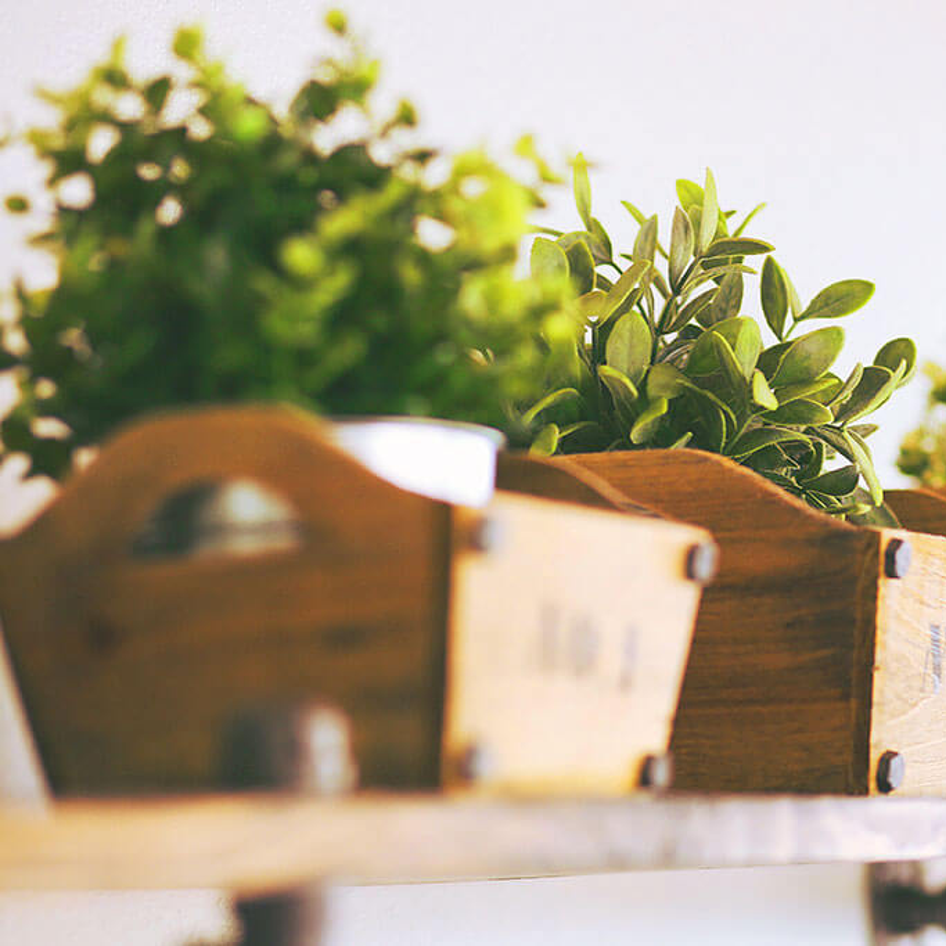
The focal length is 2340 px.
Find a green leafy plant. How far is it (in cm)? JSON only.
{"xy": [709, 355], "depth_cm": 93.2}
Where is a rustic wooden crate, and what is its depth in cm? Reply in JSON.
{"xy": [848, 641], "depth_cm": 87.5}
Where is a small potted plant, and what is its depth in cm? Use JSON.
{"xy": [792, 524], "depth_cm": 88.3}
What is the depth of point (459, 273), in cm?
73.1
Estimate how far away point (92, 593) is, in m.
0.70
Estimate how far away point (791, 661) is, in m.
0.88
